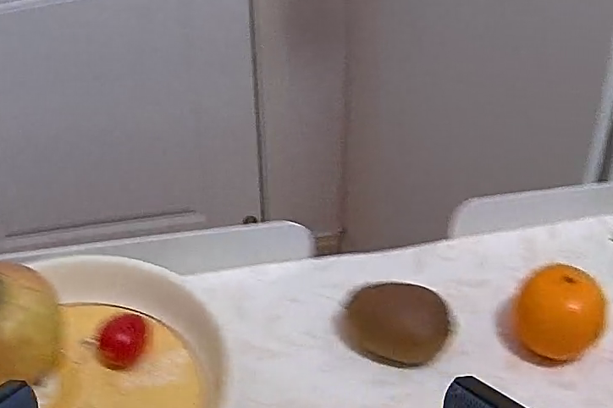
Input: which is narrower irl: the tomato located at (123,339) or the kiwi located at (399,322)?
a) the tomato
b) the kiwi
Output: a) the tomato
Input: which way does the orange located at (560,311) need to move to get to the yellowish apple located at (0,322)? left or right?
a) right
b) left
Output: b) left
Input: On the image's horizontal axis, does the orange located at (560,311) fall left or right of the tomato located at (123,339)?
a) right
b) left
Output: a) right
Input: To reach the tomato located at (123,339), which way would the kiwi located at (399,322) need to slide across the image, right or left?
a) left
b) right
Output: a) left
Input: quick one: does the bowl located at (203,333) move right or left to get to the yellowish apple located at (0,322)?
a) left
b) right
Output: a) left
